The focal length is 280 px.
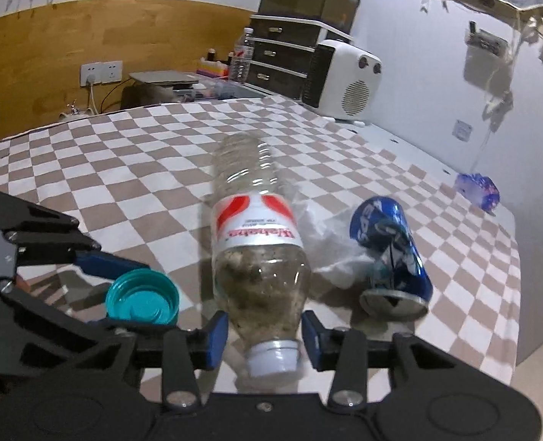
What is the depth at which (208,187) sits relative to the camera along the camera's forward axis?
322 millimetres

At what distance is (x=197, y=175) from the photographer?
0.339 metres

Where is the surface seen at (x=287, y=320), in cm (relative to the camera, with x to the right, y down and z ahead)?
(0.7, 4.4, 12.1)

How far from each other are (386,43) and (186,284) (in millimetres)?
995

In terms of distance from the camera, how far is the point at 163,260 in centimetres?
21.7

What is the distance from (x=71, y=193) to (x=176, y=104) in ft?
1.192

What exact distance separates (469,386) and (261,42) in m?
1.074

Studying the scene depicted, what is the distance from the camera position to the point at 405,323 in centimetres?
21.1

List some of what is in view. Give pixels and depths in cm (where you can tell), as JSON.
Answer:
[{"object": "crushed blue Pepsi can", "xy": [390, 257], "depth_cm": 18.2}, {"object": "crumpled clear wrapper", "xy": [333, 234]}]

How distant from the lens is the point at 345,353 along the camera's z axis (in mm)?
77

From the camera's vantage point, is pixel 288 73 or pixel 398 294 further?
pixel 288 73

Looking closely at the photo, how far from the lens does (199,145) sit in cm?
42.2

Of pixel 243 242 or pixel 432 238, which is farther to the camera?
pixel 432 238

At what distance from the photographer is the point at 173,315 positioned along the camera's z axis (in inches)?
6.54

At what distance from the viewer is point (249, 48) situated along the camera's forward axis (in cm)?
88.7

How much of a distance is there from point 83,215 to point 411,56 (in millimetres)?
977

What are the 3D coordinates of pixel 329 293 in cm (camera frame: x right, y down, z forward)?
(4.8, 5.9, 22.4)

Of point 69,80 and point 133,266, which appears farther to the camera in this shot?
point 69,80
